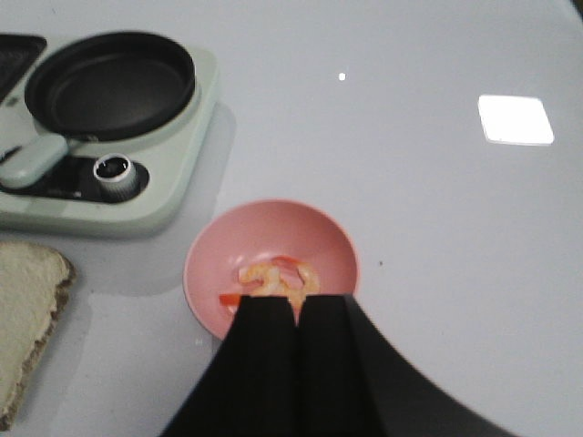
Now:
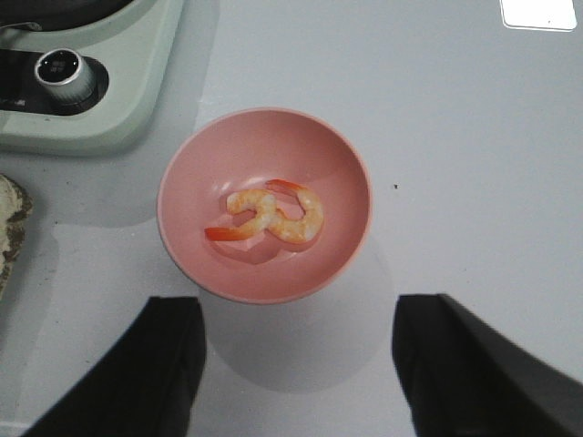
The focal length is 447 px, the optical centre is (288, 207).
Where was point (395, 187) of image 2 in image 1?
[380, 263]
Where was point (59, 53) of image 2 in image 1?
[114, 158]
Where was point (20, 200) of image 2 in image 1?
[68, 271]
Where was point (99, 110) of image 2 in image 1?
[139, 201]
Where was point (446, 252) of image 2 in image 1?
[426, 320]
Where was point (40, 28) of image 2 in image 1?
[97, 139]
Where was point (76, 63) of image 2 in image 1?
[125, 165]
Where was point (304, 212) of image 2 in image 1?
[303, 283]
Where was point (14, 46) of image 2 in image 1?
[76, 153]
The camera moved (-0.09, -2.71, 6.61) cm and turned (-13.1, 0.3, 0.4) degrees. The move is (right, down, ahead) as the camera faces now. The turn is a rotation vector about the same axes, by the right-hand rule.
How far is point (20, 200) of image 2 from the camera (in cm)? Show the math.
Same point in image 1: (68, 271)
Lens distortion: small
With the camera's turn undone = (68, 271) rotated by (13.1, -0.3, -0.4) degrees = (67, 170)
Disparity in x = 67 − 20 = 47 px
Pixels from centre = 67 − 288 = -221 px
Depth = (focal length × move right − pixels from centre × move ahead) / disparity = (447 × (-0.09) − (-221) × 6.61) / 47 = (-40.23 − (-1460.81)) / 47 = 1420.58 / 47 = 30.2 cm
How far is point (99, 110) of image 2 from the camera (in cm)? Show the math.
Same point in image 1: (139, 201)
Lens distortion: small
With the camera's turn undone = (139, 201) rotated by (13.1, -0.3, -0.4) degrees = (132, 98)
Disparity in x = 132 − 99 = 33 px
Pixels from centre = 132 − 288 = -156 px
Depth = (focal length × move right − pixels from centre × move ahead) / disparity = (447 × (-0.09) − (-156) × 6.61) / 33 = (-40.23 − (-1031.16)) / 33 = 990.93 / 33 = 30.0 cm
